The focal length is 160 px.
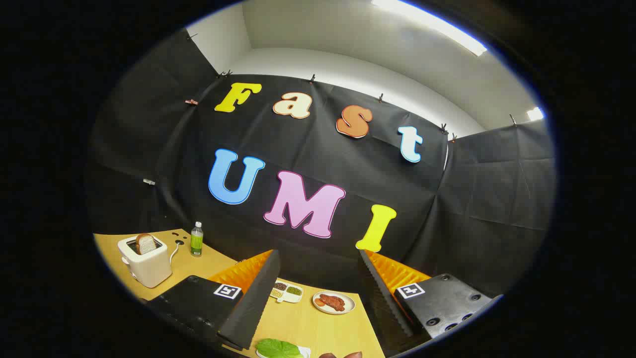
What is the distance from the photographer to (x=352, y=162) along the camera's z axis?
81.7 centimetres

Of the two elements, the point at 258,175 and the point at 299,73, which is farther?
the point at 299,73

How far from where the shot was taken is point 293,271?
0.73 m

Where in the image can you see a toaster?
(144,261)

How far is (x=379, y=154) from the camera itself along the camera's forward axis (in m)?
0.83

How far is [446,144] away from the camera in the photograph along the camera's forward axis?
882mm

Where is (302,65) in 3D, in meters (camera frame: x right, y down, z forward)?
(-0.165, -1.114, 0.967)

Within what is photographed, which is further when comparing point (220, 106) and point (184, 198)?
point (220, 106)

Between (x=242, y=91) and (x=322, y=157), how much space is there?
0.80 metres

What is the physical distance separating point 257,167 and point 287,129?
11.20 inches

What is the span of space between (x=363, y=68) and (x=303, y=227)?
1457mm

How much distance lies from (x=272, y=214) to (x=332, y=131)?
58.2 cm

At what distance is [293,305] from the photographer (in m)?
0.47

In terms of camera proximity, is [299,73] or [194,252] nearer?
[194,252]

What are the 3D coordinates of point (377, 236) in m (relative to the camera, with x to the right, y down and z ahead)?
(0.287, 0.310, 0.783)

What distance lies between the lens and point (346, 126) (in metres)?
0.84

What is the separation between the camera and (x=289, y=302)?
48.0 centimetres

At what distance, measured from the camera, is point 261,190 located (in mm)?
770
